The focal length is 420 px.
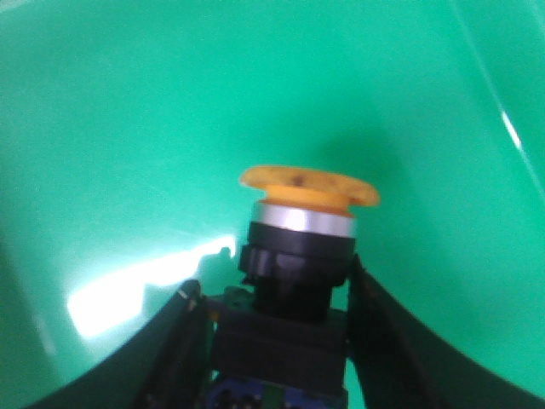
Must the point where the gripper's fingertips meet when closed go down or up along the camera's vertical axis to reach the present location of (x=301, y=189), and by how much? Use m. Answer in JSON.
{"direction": "up", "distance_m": 0.033}

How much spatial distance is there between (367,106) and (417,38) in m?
0.034

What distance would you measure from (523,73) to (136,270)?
158 mm

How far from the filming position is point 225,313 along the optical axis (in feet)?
0.306

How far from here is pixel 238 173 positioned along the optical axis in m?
0.158

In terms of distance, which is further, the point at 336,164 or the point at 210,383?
the point at 336,164

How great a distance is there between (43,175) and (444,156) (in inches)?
6.04

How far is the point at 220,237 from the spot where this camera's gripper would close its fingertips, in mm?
48

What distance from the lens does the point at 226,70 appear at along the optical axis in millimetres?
161

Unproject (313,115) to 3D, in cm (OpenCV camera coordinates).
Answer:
(1.7, -3.1, 16.2)

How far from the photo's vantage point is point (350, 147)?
16.3 cm

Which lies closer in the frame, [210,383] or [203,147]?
[210,383]

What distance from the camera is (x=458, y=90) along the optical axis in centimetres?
16.7

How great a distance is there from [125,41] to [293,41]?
0.210ft

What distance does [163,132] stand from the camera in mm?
159

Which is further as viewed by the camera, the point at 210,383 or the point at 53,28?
the point at 53,28

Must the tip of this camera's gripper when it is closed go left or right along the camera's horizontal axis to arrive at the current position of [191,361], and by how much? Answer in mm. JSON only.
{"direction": "left", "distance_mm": 17}

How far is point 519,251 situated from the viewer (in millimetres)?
166

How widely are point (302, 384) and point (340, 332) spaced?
0.65 inches

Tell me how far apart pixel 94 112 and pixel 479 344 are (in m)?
0.171

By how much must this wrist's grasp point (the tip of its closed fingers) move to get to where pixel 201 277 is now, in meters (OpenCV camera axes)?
(-0.028, -0.001, 0.038)

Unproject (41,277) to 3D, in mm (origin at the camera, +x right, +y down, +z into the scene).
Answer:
(-84, 30, 155)

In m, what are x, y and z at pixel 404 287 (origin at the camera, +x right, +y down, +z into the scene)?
(0.051, 0.035, 0.161)

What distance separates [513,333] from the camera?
0.535 ft

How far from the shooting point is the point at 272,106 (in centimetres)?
16.1
